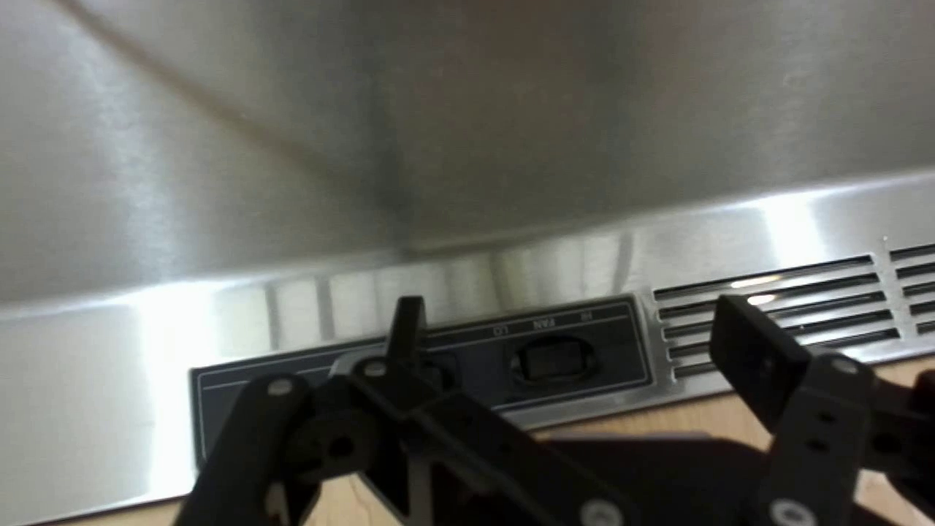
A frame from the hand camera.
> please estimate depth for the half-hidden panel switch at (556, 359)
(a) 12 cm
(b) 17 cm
b
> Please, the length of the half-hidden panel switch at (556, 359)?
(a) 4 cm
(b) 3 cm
b
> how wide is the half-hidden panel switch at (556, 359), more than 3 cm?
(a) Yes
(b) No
b
